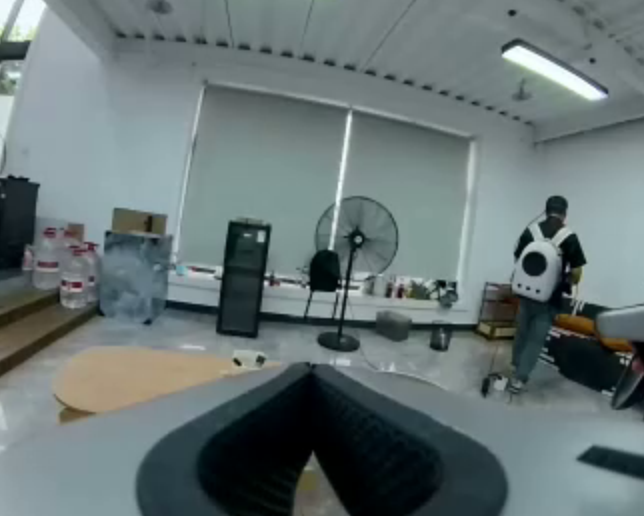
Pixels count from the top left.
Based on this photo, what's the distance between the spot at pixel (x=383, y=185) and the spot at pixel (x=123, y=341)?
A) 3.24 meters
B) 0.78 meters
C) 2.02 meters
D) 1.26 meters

A)

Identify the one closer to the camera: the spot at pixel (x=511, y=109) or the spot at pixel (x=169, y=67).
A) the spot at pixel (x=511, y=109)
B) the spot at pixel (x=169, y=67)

B)

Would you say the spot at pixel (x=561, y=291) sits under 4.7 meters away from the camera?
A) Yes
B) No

A)

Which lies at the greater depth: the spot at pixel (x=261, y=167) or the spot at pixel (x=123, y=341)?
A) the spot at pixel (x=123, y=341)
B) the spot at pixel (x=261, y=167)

B)

